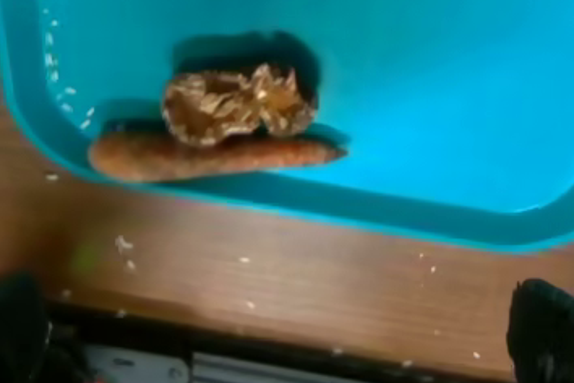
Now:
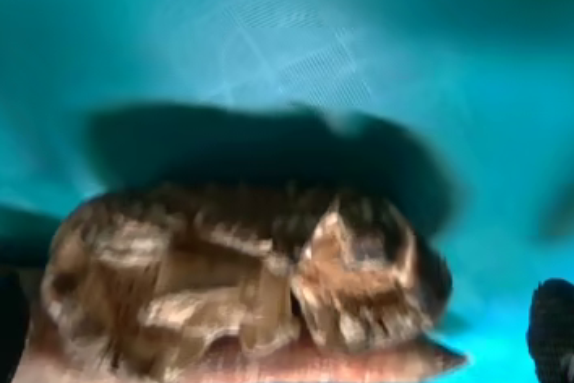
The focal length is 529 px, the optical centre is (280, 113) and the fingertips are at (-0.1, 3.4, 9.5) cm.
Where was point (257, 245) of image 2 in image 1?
[236, 77]
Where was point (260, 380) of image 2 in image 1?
[249, 159]
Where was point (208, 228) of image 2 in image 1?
[219, 73]
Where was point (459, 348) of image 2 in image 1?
[344, 148]
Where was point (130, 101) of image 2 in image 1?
[186, 36]
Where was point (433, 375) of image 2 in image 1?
[331, 160]
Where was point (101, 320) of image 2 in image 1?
[182, 117]
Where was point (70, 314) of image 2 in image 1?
[171, 115]
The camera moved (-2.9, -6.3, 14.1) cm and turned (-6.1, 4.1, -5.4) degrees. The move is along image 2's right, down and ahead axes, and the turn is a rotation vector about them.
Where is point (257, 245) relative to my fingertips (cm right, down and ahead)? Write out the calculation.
Match in image 1: (236, 77)
Lens distortion: small
With the camera's turn undone = (236, 77) rotated by (6.1, -4.1, 5.4) degrees = (203, 13)
Shift in y = 13 - 245 = -232 px
Pixels from centre = 13 - 113 = -100 px
Depth = (focal length * move down - pixels from centre * move ahead) / shift = (529 * (-6.3) - (-100) * 14.1) / (-232) = (-3332.7 - (-1410)) / (-232) = -1922.7 / (-232) = 8.3 cm
Right of the camera = (x - centre x) * depth / focal length = (257 - 280) * 8.3 / 529 = -0.4 cm
Down from the camera = (y - centre y) * depth / focal length = (245 - 113) * 8.3 / 529 = 2.1 cm
From the fingertips = (right, down, depth) - fingertips = (-0.4, 2.1, 8.3) - (-0.1, 3.4, 9.5) = (-0.3, -1.3, -1.2) cm
Between the fingers? maybe
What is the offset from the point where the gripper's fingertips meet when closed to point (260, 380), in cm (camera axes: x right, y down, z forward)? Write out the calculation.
Match in image 1: (249, 159)
Lens distortion: small
With the camera's turn undone = (249, 159) rotated by (6.1, -4.1, 5.4) degrees = (209, 98)
Shift in y = 98 - 380 = -282 px
Pixels from centre = 98 - 113 = -15 px
Depth = (focal length * move down - pixels from centre * move ahead) / shift = (529 * (-6.3) - (-15) * 14.1) / (-282) = (-3332.7 - (-211.5)) / (-282) = -3121.2 / (-282) = 11.1 cm
Right of the camera = (x - centre x) * depth / focal length = (260 - 280) * 11.1 / 529 = -0.4 cm
Down from the camera = (y - centre y) * depth / focal length = (380 - 113) * 11.1 / 529 = 5.6 cm
From the fingertips = (right, down, depth) - fingertips = (-0.4, 5.6, 11.1) - (-0.1, 3.4, 9.5) = (-0.3, 2.2, 1.6) cm
Between the fingers? no
